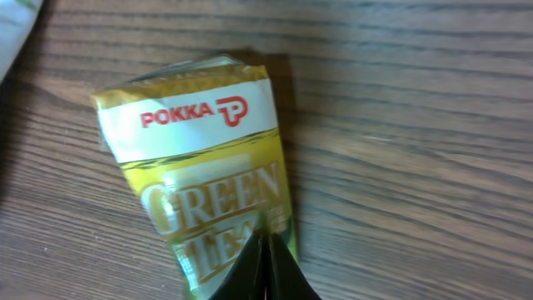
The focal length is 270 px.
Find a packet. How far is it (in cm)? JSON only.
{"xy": [187, 121], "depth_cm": 8.7}
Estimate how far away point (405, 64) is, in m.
0.113
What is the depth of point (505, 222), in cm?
12.9
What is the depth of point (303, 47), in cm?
11.6
